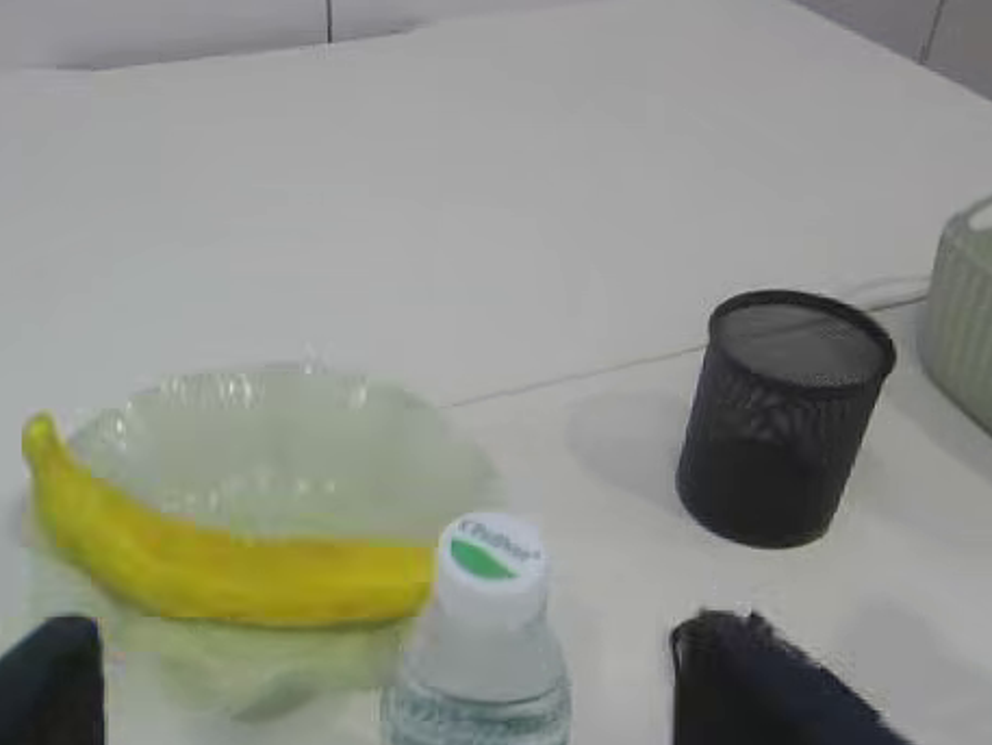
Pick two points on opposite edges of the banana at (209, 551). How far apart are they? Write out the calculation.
True size ≈ 17.0 cm
Edges: (33, 490), (400, 618)
Size in the image = √((400 − 33)² + (618 − 490)²) = 389 px
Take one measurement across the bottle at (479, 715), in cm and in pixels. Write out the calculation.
True size ≈ 5.6 cm
Edges: (382, 700), (566, 730)
Size in the image = √((566 − 382)² + (730 − 700)²) = 186 px
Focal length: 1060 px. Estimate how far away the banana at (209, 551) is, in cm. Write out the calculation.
Distance from the camera = focal length × true size / size in the image = 1060 × 17.0 / 389 = 46.3 cm
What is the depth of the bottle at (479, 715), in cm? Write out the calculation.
Distance from the camera = focal length × true size / size in the image = 1060 × 5.6 / 186 = 31.9 cm
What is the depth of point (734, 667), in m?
0.103
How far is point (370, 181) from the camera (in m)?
0.836
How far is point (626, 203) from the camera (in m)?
0.811
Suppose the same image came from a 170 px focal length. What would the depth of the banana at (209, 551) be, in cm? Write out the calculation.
Distance from the camera = focal length × true size / size in the image = 170 × 17.0 / 389 = 7.4 cm
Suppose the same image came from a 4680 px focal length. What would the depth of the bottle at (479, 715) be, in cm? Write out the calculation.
Distance from the camera = focal length × true size / size in the image = 4680 × 5.6 / 186 = 140.9 cm
